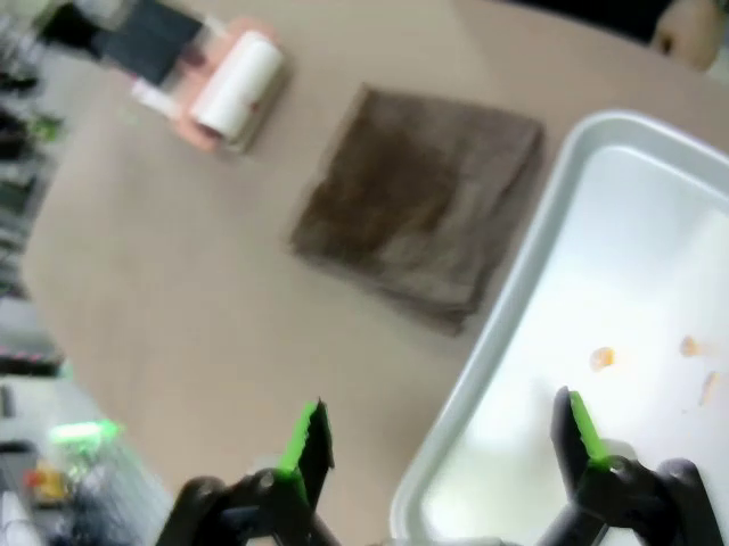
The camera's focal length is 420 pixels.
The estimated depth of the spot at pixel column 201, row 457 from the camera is 35.0 centimetres.
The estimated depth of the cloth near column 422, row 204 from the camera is 29.4 centimetres.
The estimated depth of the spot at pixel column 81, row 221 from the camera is 50.5 centimetres.
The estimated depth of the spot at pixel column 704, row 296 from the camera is 21.5 centimetres.
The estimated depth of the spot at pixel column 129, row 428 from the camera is 39.9 centimetres.
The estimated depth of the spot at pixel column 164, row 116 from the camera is 46.3 centimetres.
